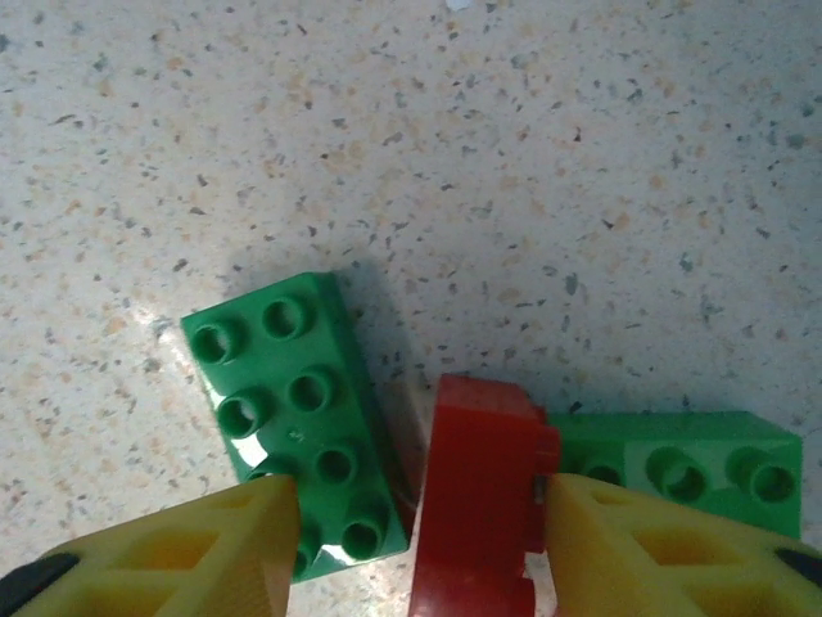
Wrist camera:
gripper tip distance to the green lego at <275, 350>: 4 cm.
gripper tip distance to the red lego at <492, 440>: 2 cm.
